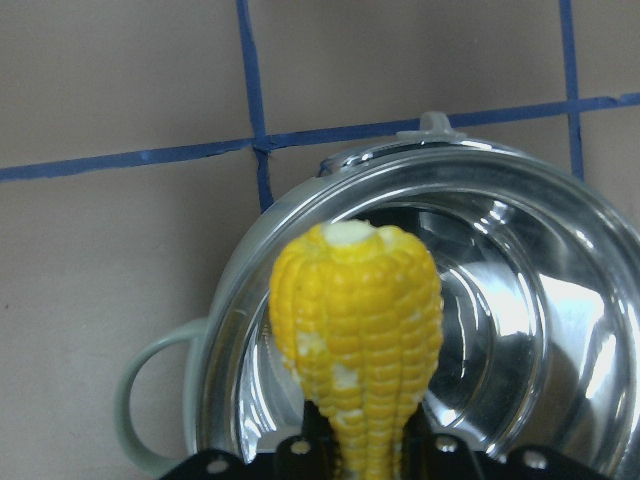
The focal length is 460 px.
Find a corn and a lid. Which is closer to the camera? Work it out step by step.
Corn: at (356, 300), depth ≈ 12.2 cm
Lid: at (536, 257), depth ≈ 26.8 cm
Depths: 12.2 < 26.8
Closer to the camera: corn
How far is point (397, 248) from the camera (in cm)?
13.0
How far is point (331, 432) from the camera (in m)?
0.138
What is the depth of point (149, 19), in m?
0.310
